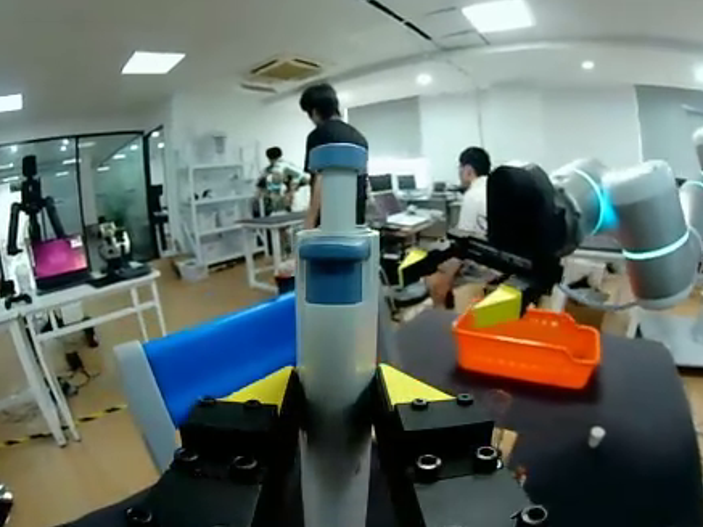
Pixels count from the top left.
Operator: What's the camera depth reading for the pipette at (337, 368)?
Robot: Approx. 0.09 metres.
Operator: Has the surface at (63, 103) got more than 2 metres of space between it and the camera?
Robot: Yes.
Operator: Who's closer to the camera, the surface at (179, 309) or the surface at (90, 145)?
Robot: The surface at (179, 309).
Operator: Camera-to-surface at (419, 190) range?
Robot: Approx. 5.70 metres.
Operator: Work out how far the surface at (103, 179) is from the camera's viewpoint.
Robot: Approx. 4.38 metres.
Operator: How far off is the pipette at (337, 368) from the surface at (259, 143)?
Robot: Approx. 5.67 metres.
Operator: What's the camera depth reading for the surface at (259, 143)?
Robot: Approx. 5.19 metres.
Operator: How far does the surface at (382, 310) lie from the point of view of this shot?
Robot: Approx. 0.40 metres.
